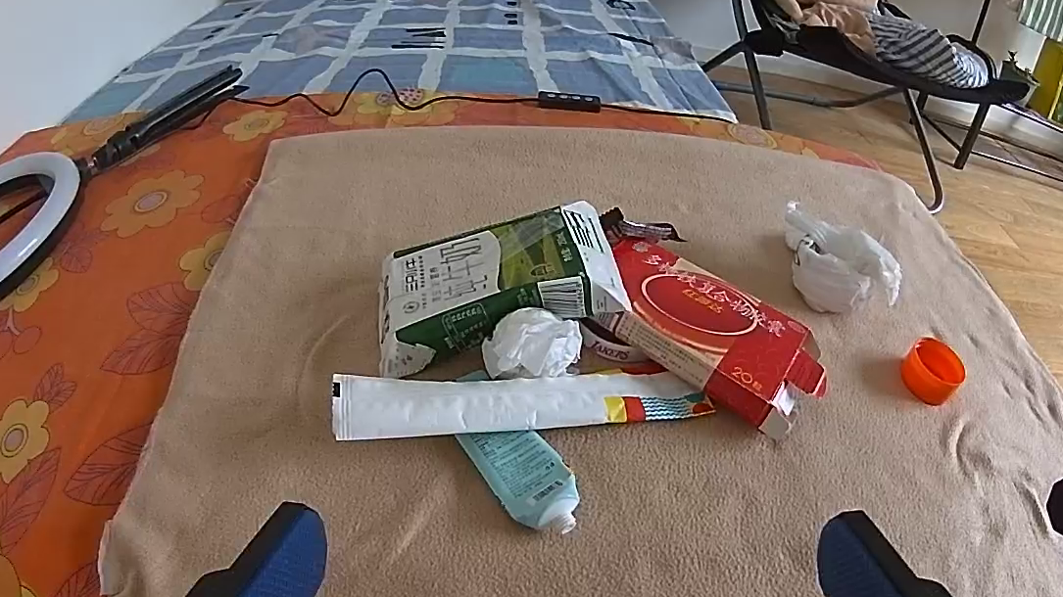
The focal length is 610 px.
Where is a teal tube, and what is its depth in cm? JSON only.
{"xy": [528, 477], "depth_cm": 27.9}
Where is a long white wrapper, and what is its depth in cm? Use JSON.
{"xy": [365, 406], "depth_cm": 26.9}
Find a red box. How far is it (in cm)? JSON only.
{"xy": [747, 353], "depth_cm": 33.4}
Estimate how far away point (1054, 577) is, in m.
0.269
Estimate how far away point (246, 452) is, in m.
0.275
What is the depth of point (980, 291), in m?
0.483
